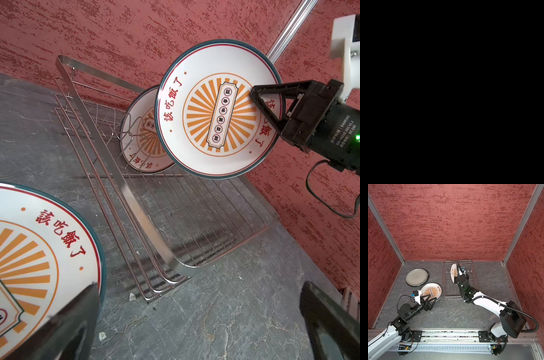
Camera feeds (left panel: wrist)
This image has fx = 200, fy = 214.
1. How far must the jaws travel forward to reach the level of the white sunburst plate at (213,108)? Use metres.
about 0.242 metres
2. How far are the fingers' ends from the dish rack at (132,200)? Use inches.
about 5.3 inches
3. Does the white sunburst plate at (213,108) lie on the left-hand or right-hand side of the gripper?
right
